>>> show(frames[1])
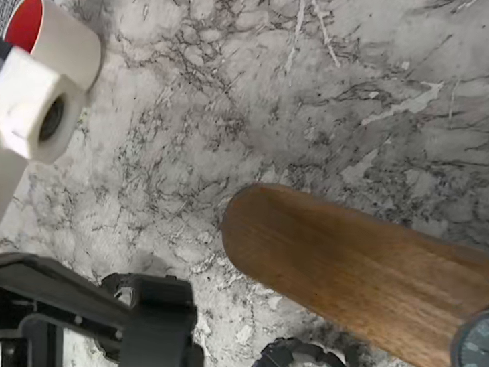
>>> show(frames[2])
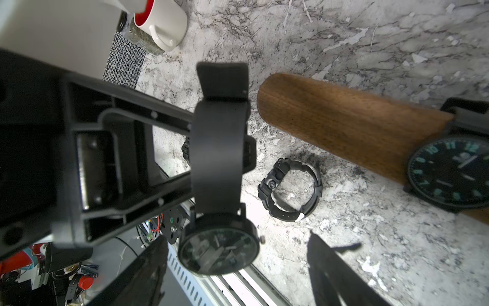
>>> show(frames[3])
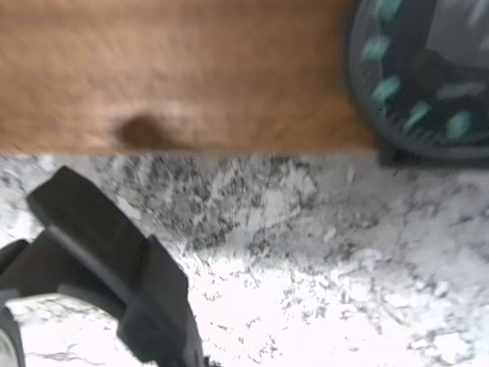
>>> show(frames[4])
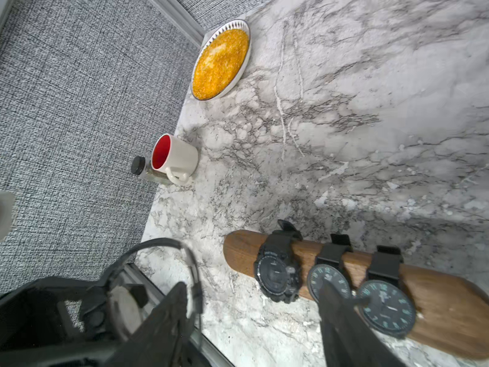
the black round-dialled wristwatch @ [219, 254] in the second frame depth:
8.6 cm
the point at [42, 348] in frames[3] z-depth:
19.6 cm
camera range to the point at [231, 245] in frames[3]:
17.8 cm
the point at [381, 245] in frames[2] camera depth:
17.7 cm
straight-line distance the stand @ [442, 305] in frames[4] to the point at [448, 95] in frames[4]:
22.7 cm
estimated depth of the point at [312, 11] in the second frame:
24.3 cm
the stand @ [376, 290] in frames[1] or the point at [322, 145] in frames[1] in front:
the stand @ [376, 290] in frames[1]
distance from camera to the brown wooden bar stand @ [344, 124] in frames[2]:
13.3 cm
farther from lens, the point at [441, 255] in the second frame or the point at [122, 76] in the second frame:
the point at [122, 76] in the second frame
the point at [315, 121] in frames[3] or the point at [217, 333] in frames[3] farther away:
the point at [217, 333] in frames[3]
